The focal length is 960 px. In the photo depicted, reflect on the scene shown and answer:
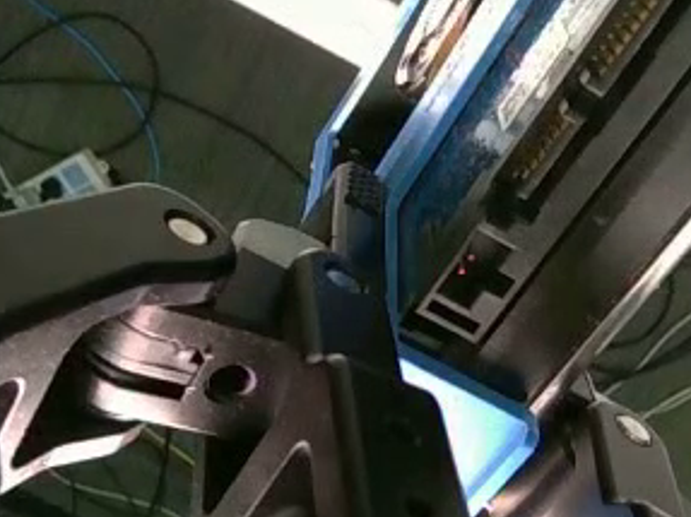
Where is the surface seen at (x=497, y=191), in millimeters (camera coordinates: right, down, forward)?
(21, -9, 132)

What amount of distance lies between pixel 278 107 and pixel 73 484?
869 millimetres

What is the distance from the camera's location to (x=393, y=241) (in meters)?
0.153

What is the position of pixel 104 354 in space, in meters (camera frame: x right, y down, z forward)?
(-0.027, 0.011, 0.108)

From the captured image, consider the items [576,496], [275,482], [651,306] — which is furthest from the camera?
[651,306]

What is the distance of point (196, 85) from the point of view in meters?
1.395

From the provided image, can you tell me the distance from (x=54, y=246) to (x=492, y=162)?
0.064m

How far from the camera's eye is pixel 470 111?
5.89 inches

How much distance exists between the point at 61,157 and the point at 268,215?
1.071 ft

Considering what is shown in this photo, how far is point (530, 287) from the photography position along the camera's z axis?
13.5cm

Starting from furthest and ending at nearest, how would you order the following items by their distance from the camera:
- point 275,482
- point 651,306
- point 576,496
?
point 651,306
point 576,496
point 275,482

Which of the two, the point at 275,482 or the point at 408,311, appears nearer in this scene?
the point at 275,482

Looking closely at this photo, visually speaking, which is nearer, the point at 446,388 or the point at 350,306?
the point at 350,306

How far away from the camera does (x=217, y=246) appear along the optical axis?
0.112 meters

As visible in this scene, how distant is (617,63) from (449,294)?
0.039 metres

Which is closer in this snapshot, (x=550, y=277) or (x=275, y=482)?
(x=275, y=482)

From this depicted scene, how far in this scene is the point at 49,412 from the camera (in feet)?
0.352

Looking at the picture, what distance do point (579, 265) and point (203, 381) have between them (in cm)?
5.5

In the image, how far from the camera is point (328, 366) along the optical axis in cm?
9.7

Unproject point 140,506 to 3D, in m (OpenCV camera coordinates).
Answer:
(-0.394, 0.478, 1.803)

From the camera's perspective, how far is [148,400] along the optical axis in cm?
11.1

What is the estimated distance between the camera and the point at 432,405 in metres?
0.100

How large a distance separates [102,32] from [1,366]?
1363 mm
